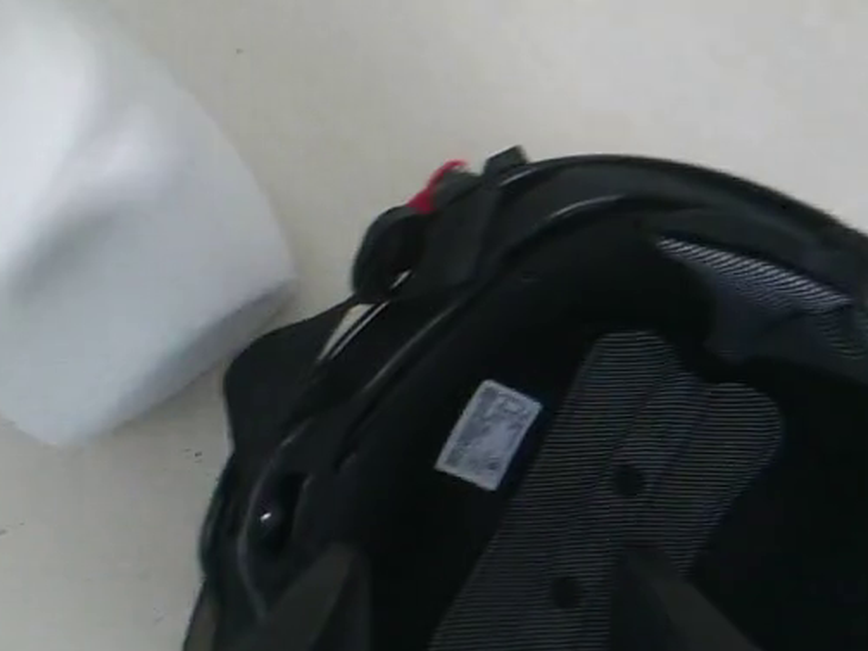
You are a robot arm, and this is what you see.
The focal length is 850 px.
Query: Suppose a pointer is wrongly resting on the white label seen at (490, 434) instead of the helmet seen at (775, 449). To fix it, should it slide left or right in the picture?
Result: Right
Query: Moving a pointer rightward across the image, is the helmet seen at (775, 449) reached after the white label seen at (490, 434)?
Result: Yes
